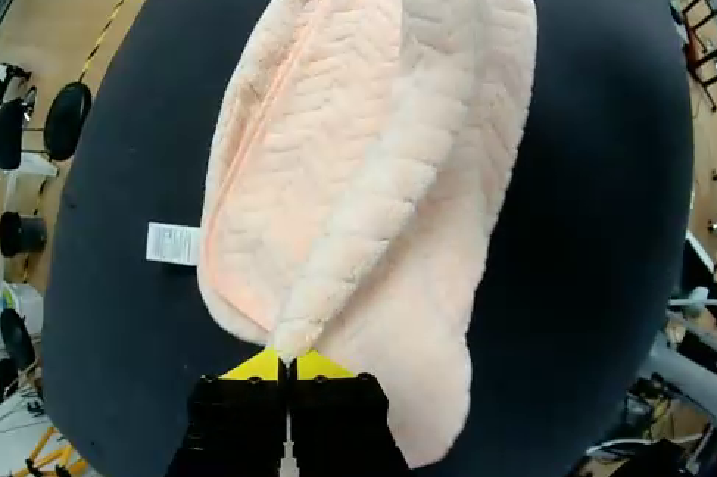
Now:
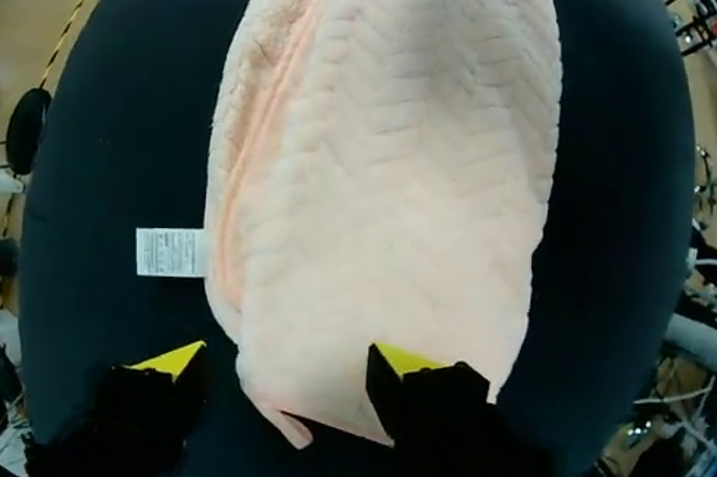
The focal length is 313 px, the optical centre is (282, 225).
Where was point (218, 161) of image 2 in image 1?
[213, 177]
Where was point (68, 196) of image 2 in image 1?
[98, 192]
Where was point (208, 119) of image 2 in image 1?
[209, 141]
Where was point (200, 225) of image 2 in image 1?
[198, 225]
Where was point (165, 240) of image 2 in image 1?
[170, 234]
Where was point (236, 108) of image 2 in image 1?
[228, 137]
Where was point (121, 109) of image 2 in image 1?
[144, 126]
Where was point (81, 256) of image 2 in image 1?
[104, 241]
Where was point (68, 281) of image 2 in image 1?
[91, 261]
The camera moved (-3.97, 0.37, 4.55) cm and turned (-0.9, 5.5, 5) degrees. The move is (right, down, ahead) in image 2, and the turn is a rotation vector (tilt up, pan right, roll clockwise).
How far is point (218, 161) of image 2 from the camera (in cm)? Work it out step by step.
Match in image 1: (213, 177)
Lens distortion: small
With the camera's turn undone = (213, 177) rotated by (0.9, -5.5, -5) degrees = (176, 178)
Disparity in x = 176 - 218 = -42 px
Pixels from centre = 176 - 282 = -106 px
Depth = (focal length * move right - pixels from centre * move ahead) / disparity = (313 * (-3.97) - (-106) * 4.55) / (-42) = (-1242.61 - (-482.3)) / (-42) = -760.31 / (-42) = 18.1 cm
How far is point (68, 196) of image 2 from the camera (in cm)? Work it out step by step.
Match in image 1: (98, 192)
Lens distortion: too large to triangulate
Depth ≈ 21.8 cm
